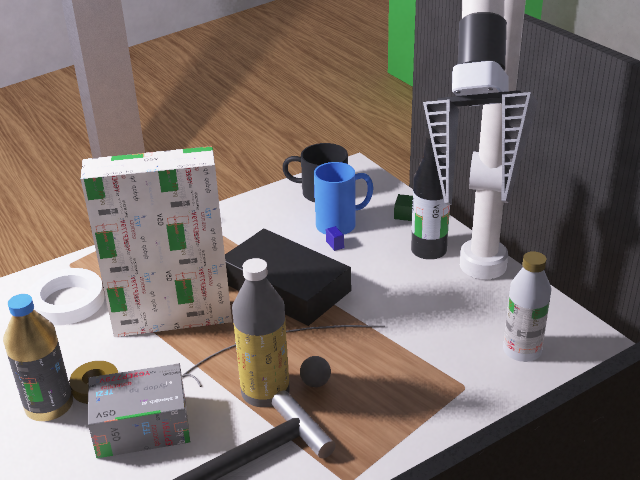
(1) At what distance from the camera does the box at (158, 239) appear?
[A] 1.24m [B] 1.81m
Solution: A
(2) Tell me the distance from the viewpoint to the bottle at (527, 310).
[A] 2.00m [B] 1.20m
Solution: B
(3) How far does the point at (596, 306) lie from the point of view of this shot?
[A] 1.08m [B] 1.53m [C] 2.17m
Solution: B
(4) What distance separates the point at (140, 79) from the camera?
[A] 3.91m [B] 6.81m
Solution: A
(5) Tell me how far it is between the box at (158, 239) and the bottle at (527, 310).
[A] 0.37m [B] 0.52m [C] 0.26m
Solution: B
